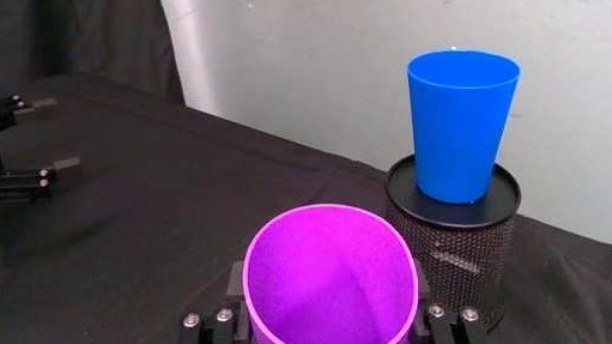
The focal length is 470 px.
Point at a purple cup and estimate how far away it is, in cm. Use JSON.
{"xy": [329, 271], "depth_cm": 16.8}
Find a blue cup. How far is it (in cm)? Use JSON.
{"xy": [462, 90], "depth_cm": 24.9}
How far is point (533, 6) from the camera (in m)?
0.614
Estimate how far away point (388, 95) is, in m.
0.805
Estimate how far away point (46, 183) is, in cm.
34.6
